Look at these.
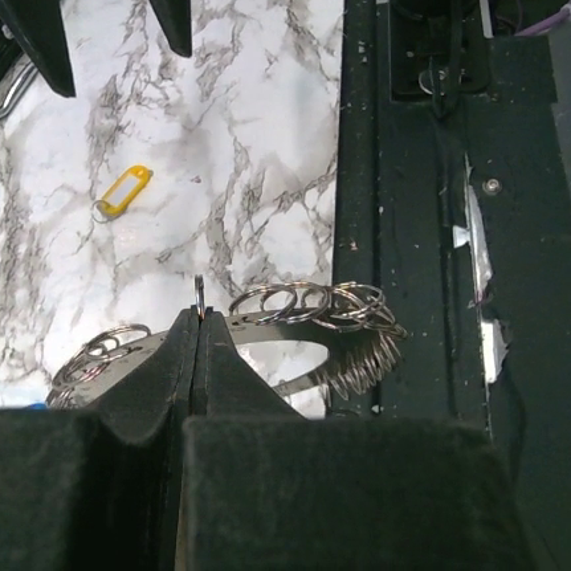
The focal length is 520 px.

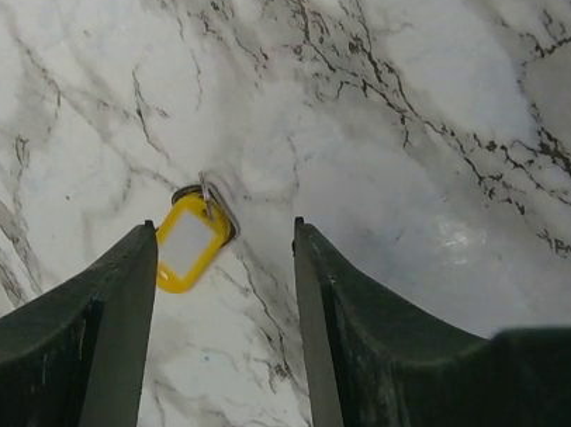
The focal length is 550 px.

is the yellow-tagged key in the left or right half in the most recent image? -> left
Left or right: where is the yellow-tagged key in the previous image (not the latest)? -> left
